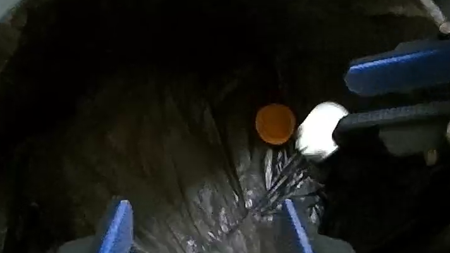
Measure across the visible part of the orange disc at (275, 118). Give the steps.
True size ≈ 3.2 cm
Opposite edges: (275, 103), (275, 145)
Apparent size = 145 - 103 = 42 px
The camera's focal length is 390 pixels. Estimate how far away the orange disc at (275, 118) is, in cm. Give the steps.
Depth = focal length × true size / apparent size = 390 × 3.2 / 42 = 29.7 cm
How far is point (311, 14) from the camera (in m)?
0.20
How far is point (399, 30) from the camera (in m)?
0.18
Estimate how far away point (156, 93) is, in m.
0.24
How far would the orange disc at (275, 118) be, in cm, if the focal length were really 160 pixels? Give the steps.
Depth = focal length × true size / apparent size = 160 × 3.2 / 42 = 12.2 cm
